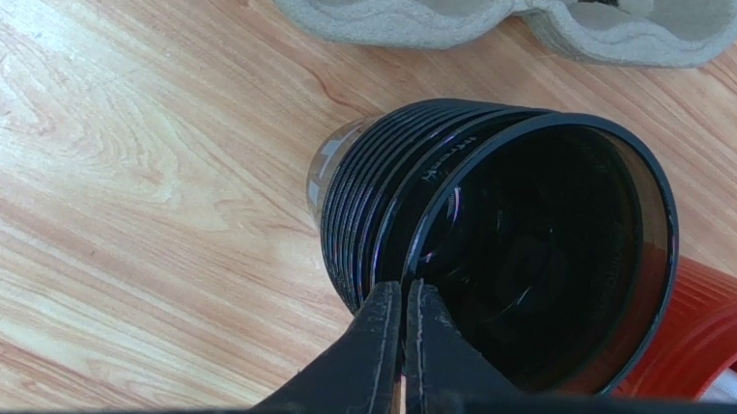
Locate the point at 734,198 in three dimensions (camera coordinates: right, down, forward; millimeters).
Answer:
(217, -5, 355)

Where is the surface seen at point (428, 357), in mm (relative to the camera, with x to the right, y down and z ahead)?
(9, 23, 95)

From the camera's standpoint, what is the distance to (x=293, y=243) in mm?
312

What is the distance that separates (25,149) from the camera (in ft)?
0.924

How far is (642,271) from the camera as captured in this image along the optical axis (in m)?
0.179

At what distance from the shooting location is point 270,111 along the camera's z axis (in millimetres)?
297

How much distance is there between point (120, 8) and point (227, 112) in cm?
6.2

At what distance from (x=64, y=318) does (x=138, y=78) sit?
4.66 inches

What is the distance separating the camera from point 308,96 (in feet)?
0.981

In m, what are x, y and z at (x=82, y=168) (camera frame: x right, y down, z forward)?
(-0.128, -0.017, 0.287)

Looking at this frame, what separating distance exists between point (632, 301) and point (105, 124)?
0.759ft

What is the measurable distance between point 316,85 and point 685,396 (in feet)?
0.666

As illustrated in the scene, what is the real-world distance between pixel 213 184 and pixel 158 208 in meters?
0.028

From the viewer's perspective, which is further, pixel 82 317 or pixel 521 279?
pixel 82 317

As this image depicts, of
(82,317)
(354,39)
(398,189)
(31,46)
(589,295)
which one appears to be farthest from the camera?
(82,317)

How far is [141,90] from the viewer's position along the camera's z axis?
0.936 ft

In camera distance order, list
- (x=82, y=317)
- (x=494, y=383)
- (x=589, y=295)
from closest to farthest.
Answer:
1. (x=494, y=383)
2. (x=589, y=295)
3. (x=82, y=317)

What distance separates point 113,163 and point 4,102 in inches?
1.96

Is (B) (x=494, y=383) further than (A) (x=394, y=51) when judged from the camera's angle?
No

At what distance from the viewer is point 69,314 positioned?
0.299 meters

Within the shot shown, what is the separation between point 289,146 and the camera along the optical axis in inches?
11.90

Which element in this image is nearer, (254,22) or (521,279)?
(521,279)

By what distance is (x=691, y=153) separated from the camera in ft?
1.127
